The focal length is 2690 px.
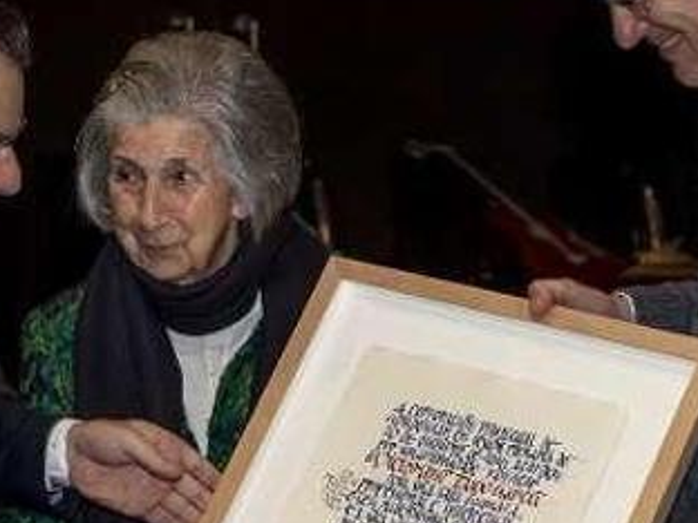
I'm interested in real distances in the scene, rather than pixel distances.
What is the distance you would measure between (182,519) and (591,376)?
476mm

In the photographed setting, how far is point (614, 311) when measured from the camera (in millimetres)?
2866

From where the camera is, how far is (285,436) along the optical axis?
277 cm

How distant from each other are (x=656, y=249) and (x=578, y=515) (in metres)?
4.98

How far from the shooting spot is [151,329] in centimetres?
290

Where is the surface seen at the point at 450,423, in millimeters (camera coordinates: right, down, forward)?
(102, 163, 2704)

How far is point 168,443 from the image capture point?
2.79m

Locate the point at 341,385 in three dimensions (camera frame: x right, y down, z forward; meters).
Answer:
(-0.01, 0.13, 2.77)

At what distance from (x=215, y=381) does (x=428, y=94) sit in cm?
508

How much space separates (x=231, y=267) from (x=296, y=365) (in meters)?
0.17

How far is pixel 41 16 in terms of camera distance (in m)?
6.79

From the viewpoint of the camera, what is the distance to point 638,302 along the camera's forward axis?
116 inches

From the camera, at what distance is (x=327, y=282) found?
281 cm

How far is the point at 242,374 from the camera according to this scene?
291 cm

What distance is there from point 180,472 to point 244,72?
45cm

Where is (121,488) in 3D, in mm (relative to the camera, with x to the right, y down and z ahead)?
(-239, 239, 2816)

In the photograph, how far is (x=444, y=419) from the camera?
2708 mm

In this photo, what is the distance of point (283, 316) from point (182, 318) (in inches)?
4.3
